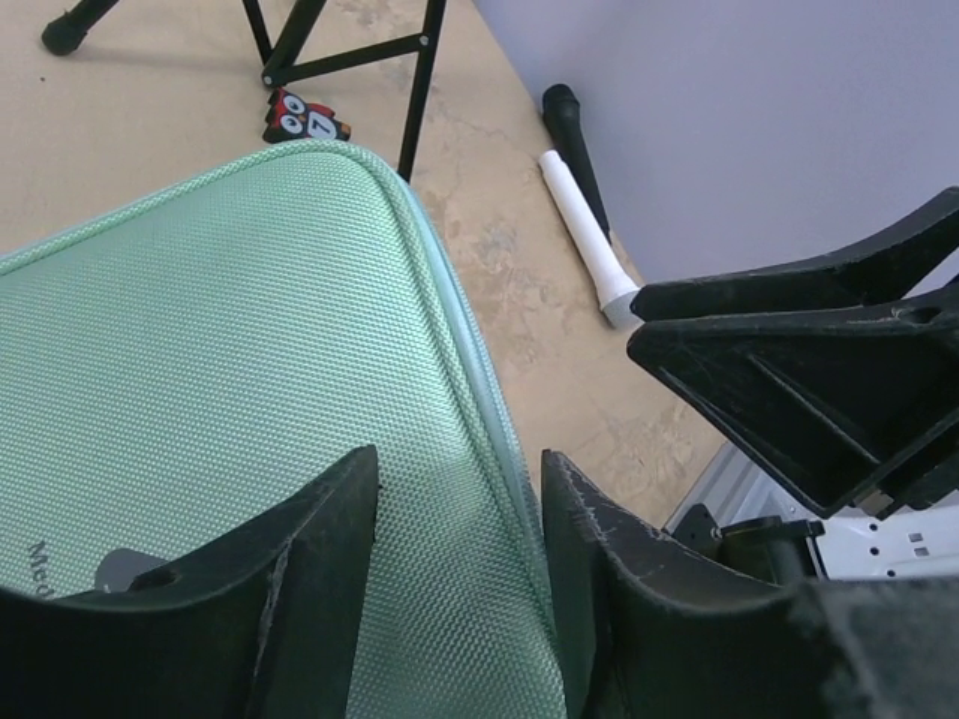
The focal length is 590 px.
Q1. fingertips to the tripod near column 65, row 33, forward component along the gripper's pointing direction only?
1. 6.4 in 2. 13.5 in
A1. 2.

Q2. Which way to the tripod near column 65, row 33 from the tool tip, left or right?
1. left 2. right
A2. 1.

